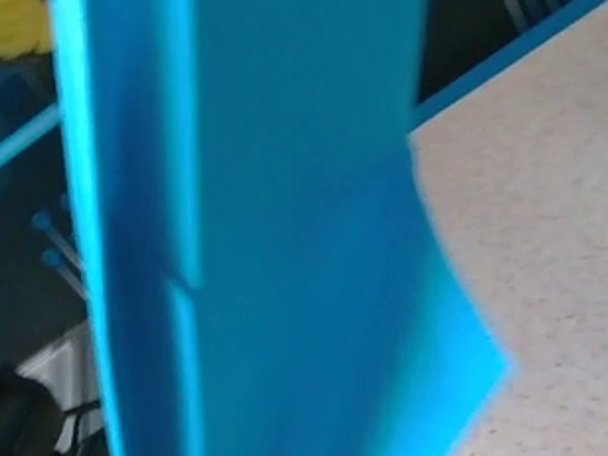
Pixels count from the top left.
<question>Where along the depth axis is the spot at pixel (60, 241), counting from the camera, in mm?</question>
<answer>Roughly 798 millimeters from the viewpoint.</answer>
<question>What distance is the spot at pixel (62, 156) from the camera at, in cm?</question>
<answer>I'd estimate 76.4 centimeters.</answer>
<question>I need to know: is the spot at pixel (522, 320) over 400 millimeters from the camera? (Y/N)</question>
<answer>Y</answer>
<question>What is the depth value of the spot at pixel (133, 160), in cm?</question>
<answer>That's 10.2 centimeters.</answer>
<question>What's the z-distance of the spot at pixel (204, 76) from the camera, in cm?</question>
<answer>Depth: 9.9 centimeters.</answer>
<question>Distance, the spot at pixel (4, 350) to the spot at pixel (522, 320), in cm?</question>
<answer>Looks like 57.3 centimeters.</answer>
